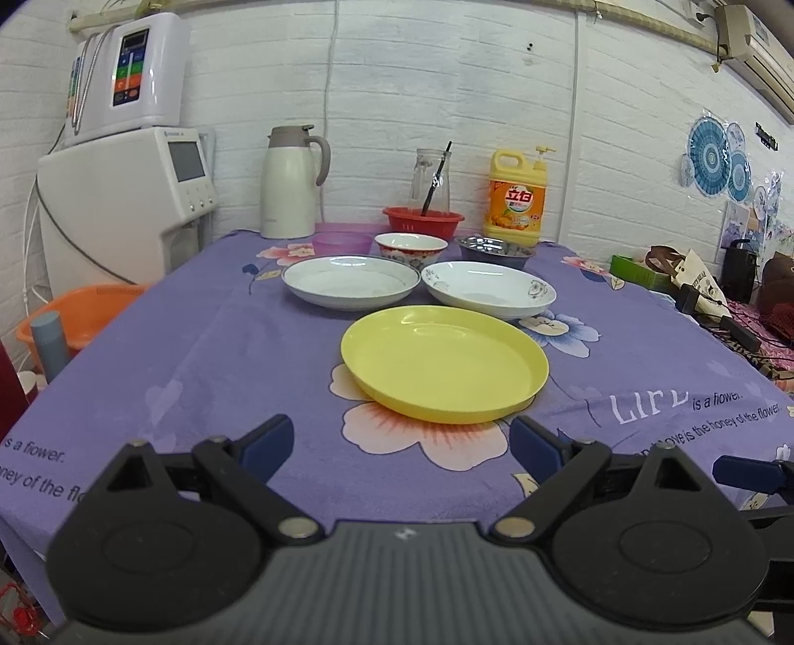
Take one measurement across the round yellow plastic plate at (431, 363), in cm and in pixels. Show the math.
Actual size ≈ 17.5 cm
Edges: (341, 351), (546, 378)
Size in the image = sqrt((546 - 341)^2 + (378 - 351)^2) = 207 px
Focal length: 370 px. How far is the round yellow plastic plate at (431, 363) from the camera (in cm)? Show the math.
Distance from the camera = focal length * actual size / size in the image = 370 * 17.5 / 207 = 31.3 cm
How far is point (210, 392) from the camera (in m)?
0.26
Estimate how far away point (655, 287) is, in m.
0.88
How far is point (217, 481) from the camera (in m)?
0.07
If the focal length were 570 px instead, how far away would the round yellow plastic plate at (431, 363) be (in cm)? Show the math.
Distance from the camera = focal length * actual size / size in the image = 570 * 17.5 / 207 = 48.2 cm
